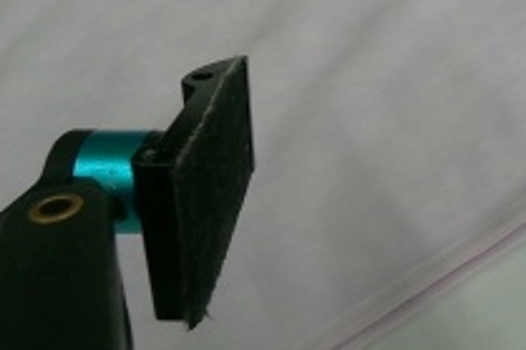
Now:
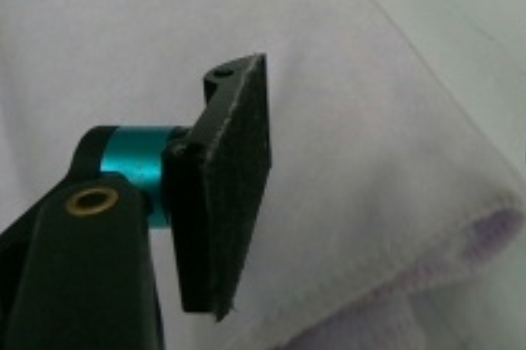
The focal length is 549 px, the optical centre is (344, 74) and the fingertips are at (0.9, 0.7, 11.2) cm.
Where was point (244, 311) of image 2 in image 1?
[222, 319]
